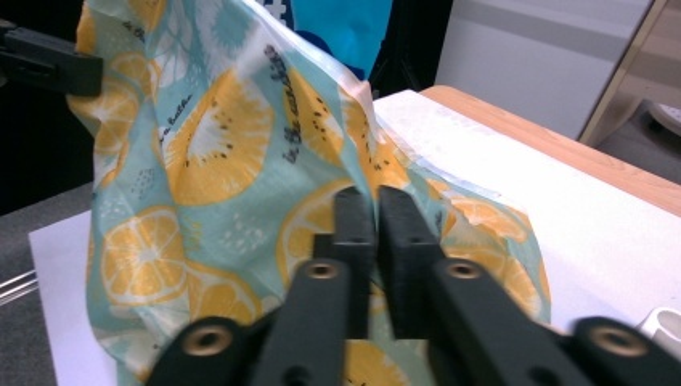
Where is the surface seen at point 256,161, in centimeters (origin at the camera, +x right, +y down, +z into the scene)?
(-2.9, -1.1, 12.0)

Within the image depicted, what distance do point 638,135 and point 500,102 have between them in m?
0.645

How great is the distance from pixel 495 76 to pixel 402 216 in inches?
63.01

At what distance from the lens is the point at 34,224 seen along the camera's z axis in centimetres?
120.4

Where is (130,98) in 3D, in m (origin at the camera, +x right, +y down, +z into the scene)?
(-0.116, -0.052, 0.193)

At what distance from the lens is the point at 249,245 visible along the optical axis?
12.2 centimetres

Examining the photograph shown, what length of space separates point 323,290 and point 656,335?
0.644 feet

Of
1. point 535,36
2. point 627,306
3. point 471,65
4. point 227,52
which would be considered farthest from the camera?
point 471,65

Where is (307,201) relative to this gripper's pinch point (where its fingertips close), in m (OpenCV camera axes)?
(-0.019, -0.004, 0.002)

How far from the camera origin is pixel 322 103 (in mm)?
106

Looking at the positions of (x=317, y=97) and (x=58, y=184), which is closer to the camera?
(x=317, y=97)

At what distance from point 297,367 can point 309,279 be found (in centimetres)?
2.0

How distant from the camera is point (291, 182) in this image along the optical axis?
0.115m

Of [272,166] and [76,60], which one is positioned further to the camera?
[76,60]

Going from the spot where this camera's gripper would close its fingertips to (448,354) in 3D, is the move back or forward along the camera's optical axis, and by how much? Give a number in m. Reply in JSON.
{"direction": "back", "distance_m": 0.051}

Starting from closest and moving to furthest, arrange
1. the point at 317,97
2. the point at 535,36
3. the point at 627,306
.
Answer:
the point at 317,97 → the point at 627,306 → the point at 535,36

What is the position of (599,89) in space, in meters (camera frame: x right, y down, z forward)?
(0.904, -0.360, 1.203)

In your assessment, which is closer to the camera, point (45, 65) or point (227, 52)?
point (227, 52)

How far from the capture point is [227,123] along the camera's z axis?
124mm

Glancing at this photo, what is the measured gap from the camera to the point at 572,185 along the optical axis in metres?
0.373

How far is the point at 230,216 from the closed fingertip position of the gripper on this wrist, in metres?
0.048

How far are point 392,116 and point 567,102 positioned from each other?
3.781 ft

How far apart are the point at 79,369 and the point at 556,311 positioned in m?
0.341

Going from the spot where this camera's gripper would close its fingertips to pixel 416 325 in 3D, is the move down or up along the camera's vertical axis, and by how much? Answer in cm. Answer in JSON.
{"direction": "down", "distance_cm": 2.3}

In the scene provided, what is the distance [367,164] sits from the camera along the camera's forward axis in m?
0.114

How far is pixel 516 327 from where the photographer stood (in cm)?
5.3

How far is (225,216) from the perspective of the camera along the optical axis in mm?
123
